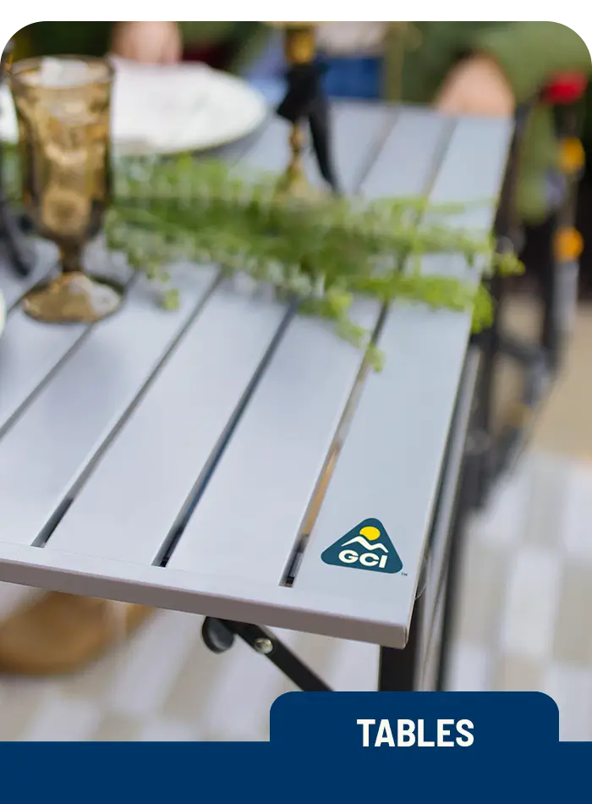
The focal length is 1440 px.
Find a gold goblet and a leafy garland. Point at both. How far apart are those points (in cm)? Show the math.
Gold goblet: pixel (66, 176), depth ≈ 97.8 cm
Leafy garland: pixel (294, 239), depth ≈ 105.8 cm
Gap in the image plane ≈ 15.9 cm
Depth gap = 105.8 - 97.8 = 8.0 cm
Distance = √(gap in the image plane² + depth gap²) = √(15.9² + 8.0²) = 17.8 cm
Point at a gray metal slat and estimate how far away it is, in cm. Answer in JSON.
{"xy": [408, 406], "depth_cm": 92.0}
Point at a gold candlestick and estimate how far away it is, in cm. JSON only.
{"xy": [298, 136], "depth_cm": 111.6}
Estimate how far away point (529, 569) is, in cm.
149.6
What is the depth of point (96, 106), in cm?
97.7
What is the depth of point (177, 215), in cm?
110.4
